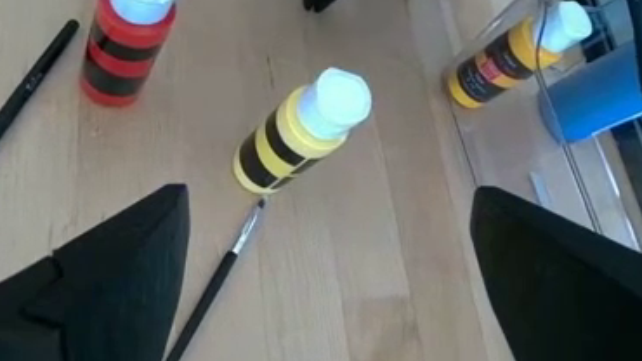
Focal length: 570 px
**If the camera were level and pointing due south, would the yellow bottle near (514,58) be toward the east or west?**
west

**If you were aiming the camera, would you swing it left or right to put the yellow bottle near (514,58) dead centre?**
right

